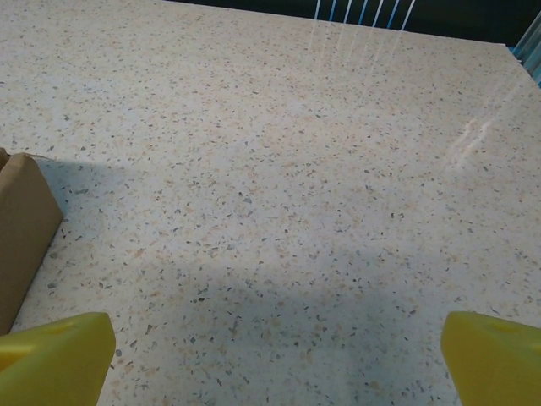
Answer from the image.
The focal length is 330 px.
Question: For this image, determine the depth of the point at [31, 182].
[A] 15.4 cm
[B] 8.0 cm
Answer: A

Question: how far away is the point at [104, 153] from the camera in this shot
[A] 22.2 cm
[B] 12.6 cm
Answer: A

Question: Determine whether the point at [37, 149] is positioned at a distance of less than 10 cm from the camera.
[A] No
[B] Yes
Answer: A

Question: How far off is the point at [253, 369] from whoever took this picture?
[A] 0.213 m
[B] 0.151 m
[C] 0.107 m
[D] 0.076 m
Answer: B

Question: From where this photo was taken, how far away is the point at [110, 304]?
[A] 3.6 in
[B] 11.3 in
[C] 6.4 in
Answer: C

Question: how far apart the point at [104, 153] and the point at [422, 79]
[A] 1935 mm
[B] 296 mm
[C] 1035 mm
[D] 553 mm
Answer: B

